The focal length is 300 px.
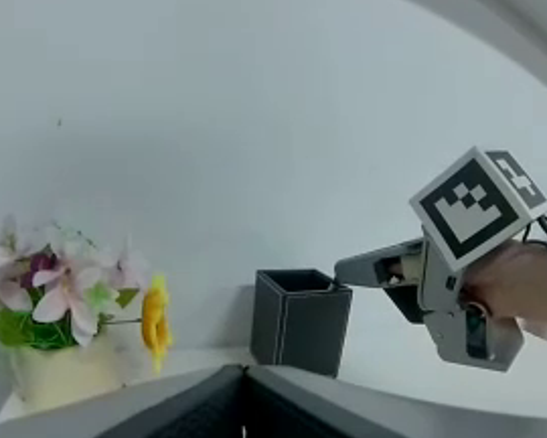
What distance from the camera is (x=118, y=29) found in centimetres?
30.3

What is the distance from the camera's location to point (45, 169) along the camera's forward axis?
0.30 metres

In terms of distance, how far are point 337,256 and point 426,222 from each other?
0.24 meters

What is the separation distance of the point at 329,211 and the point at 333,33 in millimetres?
260

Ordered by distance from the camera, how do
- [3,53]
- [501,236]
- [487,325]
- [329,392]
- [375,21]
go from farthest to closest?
1. [375,21]
2. [3,53]
3. [487,325]
4. [501,236]
5. [329,392]

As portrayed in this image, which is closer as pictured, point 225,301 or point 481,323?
point 481,323

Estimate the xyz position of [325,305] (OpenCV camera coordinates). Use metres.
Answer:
(0.057, 0.094, 0.329)

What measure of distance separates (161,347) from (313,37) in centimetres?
42.9

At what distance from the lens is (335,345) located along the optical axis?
0.34m

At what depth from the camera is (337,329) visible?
0.34 metres

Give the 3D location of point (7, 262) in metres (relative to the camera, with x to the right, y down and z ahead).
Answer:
(-0.204, 0.034, 0.185)

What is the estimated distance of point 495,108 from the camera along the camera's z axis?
559 millimetres

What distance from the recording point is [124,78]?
0.32 m

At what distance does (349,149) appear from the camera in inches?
17.19

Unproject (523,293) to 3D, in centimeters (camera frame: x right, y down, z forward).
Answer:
(18.2, 5.3, 18.9)

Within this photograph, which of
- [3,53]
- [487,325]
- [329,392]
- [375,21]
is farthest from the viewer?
[375,21]

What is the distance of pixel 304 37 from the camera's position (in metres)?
0.39

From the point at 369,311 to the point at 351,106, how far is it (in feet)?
1.07

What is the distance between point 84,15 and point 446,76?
578 millimetres

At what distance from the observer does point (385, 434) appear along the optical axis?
0.06 metres

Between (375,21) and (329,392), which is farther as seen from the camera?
(375,21)

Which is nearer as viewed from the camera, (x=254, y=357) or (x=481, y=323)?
(x=481, y=323)

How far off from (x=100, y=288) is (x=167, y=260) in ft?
0.50
